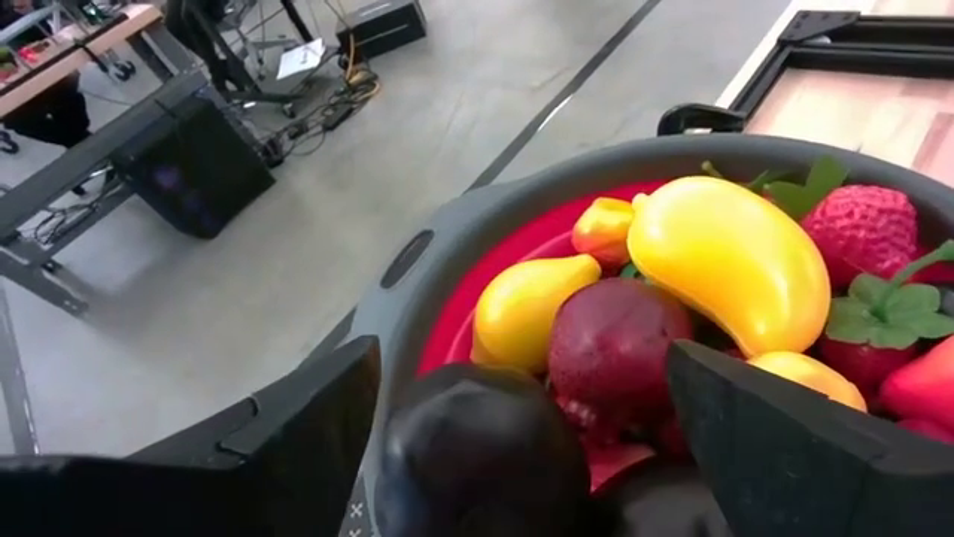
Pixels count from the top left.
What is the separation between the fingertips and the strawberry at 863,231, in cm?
11cm

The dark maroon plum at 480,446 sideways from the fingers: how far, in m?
0.01m left

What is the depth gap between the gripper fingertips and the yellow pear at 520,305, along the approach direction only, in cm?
7cm

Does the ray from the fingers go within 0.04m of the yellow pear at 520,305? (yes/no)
yes

